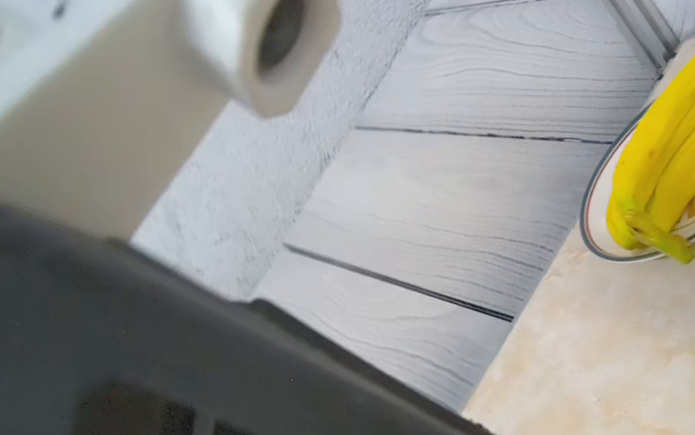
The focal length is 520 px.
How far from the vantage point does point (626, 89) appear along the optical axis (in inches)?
22.41

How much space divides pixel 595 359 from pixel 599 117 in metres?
0.31

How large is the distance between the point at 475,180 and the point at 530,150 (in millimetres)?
73

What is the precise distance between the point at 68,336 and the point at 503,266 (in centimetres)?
54.4

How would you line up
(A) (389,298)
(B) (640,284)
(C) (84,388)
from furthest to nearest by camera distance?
1. (A) (389,298)
2. (B) (640,284)
3. (C) (84,388)

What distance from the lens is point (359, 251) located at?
0.56 m

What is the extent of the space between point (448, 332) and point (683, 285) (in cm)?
26.1

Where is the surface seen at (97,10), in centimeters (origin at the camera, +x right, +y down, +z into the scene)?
(-3.4, -2.6, 9.3)

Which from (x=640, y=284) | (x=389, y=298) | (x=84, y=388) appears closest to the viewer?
(x=84, y=388)

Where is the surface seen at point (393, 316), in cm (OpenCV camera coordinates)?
(4.9, 9.9, 54.7)

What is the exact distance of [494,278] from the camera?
559 mm

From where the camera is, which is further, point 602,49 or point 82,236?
point 602,49

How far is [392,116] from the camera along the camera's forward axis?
55.6 centimetres

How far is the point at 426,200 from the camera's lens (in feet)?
1.81

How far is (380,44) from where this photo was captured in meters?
0.57

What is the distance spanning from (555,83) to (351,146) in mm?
230

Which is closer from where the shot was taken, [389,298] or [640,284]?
[640,284]

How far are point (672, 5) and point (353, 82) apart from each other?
368mm

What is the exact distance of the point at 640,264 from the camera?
382 millimetres

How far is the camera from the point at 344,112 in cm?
57.6

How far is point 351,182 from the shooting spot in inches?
21.92

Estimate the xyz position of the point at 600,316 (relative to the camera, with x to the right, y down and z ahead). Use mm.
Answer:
(207, 74, 387)

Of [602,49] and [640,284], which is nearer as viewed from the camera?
[640,284]
